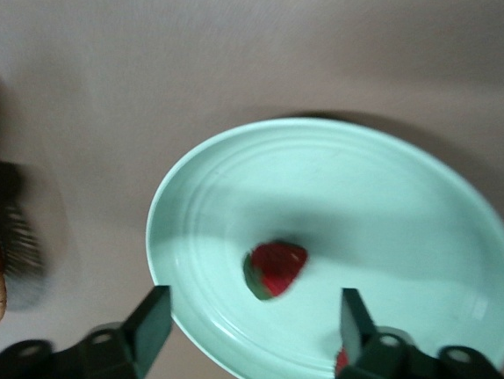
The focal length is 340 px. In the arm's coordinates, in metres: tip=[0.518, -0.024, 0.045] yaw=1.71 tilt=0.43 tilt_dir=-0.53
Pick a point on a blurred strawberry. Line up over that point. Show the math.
Blurred strawberry: pixel (275, 269)
Where the gripper would land: (269, 282)
Error right in the picture ≈ 0.002 m
Error up in the picture ≈ 0.005 m
Picture right, in the arm's axes = (cos(yaw), sin(yaw)) = (cos(1.71), sin(1.71)) = (-0.139, 0.990)
Picture up, in the arm's axes = (-sin(yaw), cos(yaw)) = (-0.990, -0.139)
Move = error right * picture right + error up * picture up = 0.002 * (-0.139, 0.990) + 0.005 * (-0.990, -0.139) = (-0.005, 0.001) m
Goal = tip + move = (0.518, -0.024) + (-0.005, 0.001) = (0.513, -0.023) m
Distance to move = sqrt((-0.005)^2 + 0.001^2) = 0.005 m
Lined up to begin with (within 0.02 m)? 0.005 < 0.02, so yes
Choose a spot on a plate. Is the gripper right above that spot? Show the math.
Plate: pixel (388, 224)
Where the gripper would land: (269, 282)
Error right in the picture ≈ 0.059 m
Error up in the picture ≈ 0.029 m
Picture right, in the arm's axes = (cos(yaw), sin(yaw)) = (cos(1.71), sin(1.71)) = (-0.139, 0.990)
Picture up, in the arm's axes = (-sin(yaw), cos(yaw)) = (-0.990, -0.139)
Move = error right * picture right + error up * picture up = 0.059 * (-0.139, 0.990) + 0.029 * (-0.990, -0.139) = (-0.037, 0.054) m
Goal = tip + move = (0.518, -0.024) + (-0.037, 0.054) = (0.481, 0.030) m
Distance to move = sqrt((-0.037)^2 + 0.054^2) = 0.065 m
Lined up (within 0.02 m)? 0.065 >= 0.02, so no
